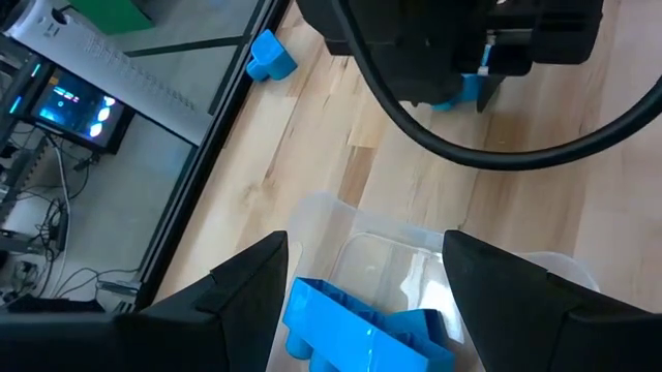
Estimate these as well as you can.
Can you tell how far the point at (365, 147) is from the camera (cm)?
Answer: 34.6
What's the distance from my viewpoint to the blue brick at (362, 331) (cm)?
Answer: 21.0
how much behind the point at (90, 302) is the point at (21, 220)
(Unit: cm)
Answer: 84.7
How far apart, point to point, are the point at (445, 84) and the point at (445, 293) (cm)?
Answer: 16.0
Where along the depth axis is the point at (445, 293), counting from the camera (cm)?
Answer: 26.1
